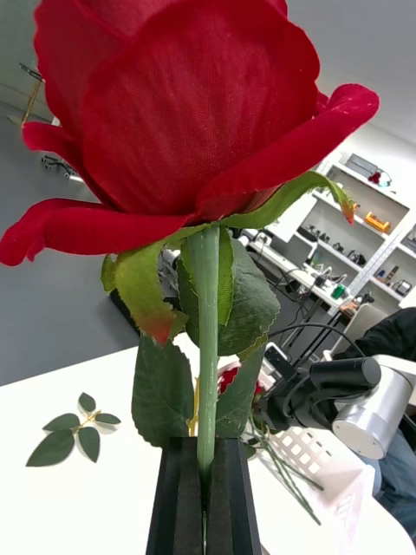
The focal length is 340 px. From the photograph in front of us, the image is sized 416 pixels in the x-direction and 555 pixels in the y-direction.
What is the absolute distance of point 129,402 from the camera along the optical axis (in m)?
0.651

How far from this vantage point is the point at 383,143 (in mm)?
4813

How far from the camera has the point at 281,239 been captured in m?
3.032

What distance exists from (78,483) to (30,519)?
7.3cm

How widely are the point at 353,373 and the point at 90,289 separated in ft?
7.076

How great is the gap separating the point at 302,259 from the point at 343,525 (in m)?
2.470

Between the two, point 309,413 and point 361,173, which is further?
point 361,173

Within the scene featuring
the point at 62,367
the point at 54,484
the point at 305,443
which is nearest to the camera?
the point at 54,484

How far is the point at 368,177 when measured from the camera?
16.162ft

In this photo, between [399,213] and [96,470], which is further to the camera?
[399,213]

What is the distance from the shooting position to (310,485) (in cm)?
70.7

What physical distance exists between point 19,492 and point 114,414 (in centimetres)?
19.7

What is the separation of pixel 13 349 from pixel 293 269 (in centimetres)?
204.4

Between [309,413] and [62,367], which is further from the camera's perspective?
[62,367]

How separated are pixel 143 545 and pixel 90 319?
173.9cm

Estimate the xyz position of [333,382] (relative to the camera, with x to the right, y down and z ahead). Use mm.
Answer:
(167, 139, 446)

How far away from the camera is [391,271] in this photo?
4.983 metres

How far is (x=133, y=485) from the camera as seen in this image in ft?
1.692

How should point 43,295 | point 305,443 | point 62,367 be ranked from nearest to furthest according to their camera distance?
point 305,443
point 62,367
point 43,295

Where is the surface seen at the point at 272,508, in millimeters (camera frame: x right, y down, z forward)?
(120, 417, 607)

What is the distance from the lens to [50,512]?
42.8cm

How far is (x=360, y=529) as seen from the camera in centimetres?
52.9

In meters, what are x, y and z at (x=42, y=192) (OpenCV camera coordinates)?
(-1.598, -0.839, 3.307)
